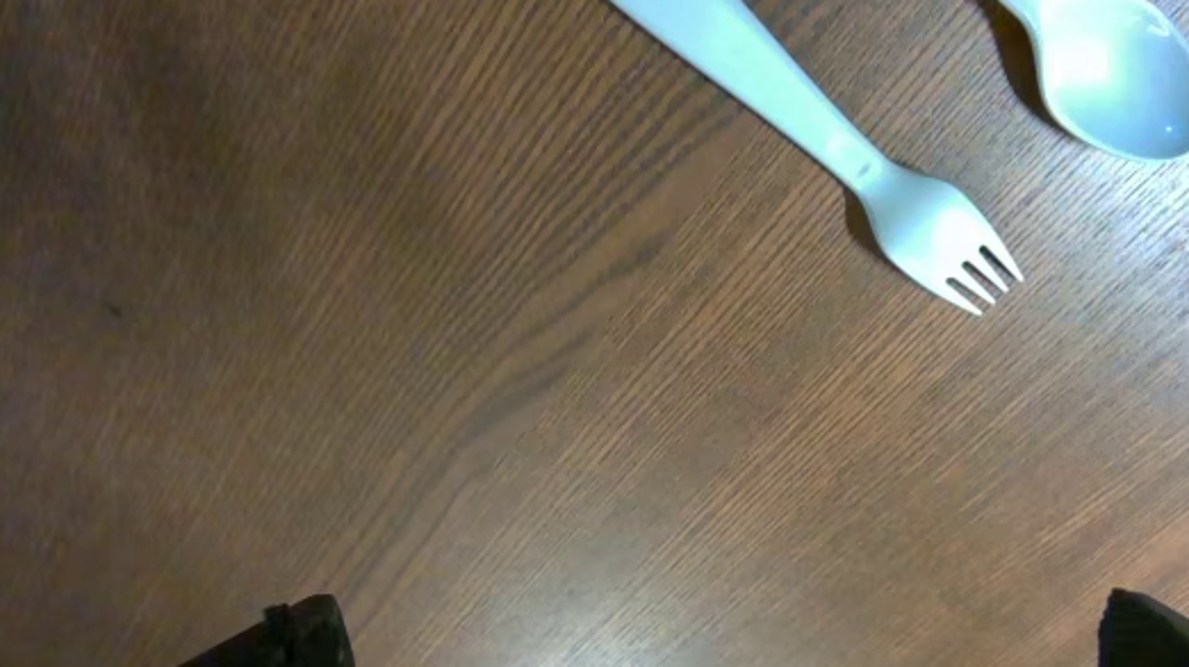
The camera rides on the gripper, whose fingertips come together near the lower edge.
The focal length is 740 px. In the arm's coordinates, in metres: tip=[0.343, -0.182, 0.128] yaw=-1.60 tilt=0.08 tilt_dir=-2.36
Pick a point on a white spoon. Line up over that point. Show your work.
White spoon: at (1126, 85)
Going straight down, the gripper lands at: (682, 268)
Offset right in the image ≈ 0.113 m
Offset up in the image ≈ 0.052 m
Image right, in the arm's axes = (cos(yaw), sin(yaw)) = (cos(-1.60), sin(-1.60)) = (-0.029, -1.000)
Image up, in the arm's axes = (-sin(yaw), cos(yaw)) = (1.000, -0.029)
Move = offset right · image right + offset up · image up = 0.113 · (-0.029, -1.000) + 0.052 · (1.000, -0.029) = (0.049, -0.115) m
Goal = tip + move = (0.343, -0.182) + (0.049, -0.115) = (0.392, -0.297) m
Length of the move = √(0.049² + (-0.115)²) = 0.125 m
Lined up to begin with (within 0.02 m)? 0.125 ≥ 0.02, so no
